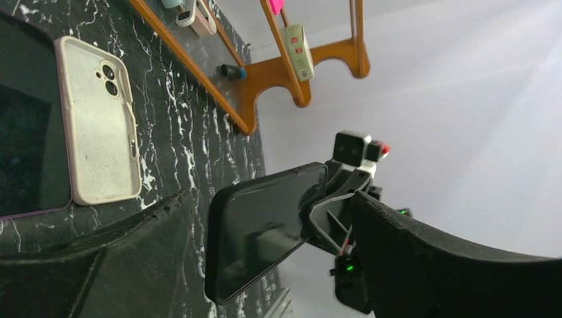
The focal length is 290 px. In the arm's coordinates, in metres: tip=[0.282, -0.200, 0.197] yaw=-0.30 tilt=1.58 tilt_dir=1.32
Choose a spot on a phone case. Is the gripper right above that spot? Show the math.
Phone case: pixel (100, 124)
Spot straight below the gripper: (226, 202)
Error right in the picture: about 0.010 m (as if seen from straight overhead; perspective puts the point's pixel left of the landing spot)
Error up in the picture: about 0.126 m
Picture right, in the arm's axes = (cos(yaw), sin(yaw)) = (cos(-0.30), sin(-0.30)) = (0.955, -0.296)
Picture up, in the arm's axes = (-sin(yaw), cos(yaw)) = (0.296, 0.955)
Move = error right * picture right + error up * picture up = 0.010 * (0.955, -0.296) + 0.126 * (0.296, 0.955) = (0.047, 0.117) m
New position = tip + move = (0.282, -0.200) + (0.047, 0.117) = (0.329, -0.083) m
Distance to move = sqrt(0.047^2 + 0.117^2) = 0.126 m
Lined up (within 0.02 m)? 0.126 >= 0.02, so no
